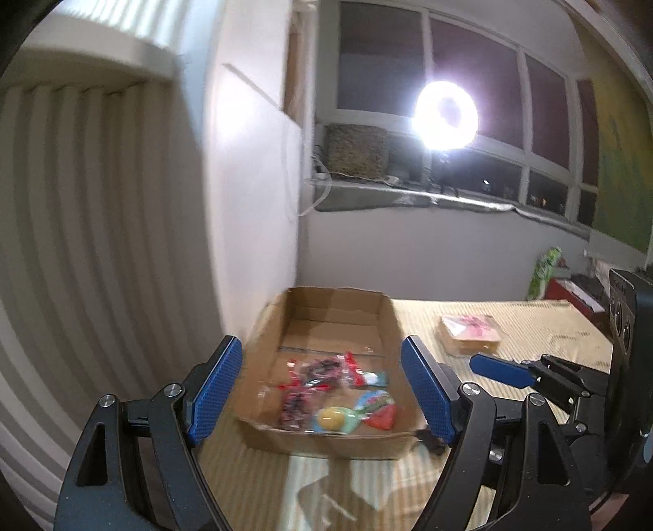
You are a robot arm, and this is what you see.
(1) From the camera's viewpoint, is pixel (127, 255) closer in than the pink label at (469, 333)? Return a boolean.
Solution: True
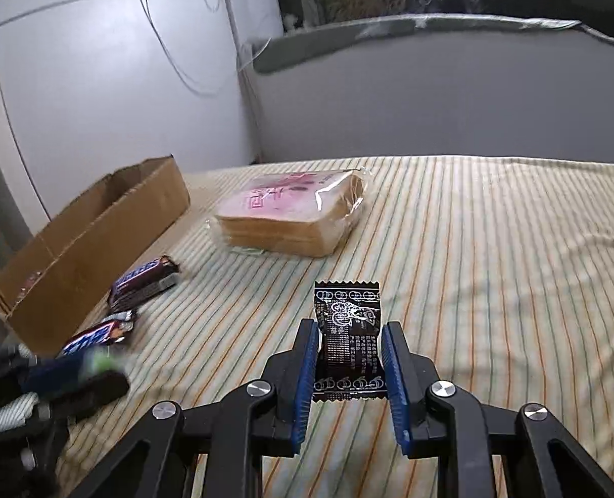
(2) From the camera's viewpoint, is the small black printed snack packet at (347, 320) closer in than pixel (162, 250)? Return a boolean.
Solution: True
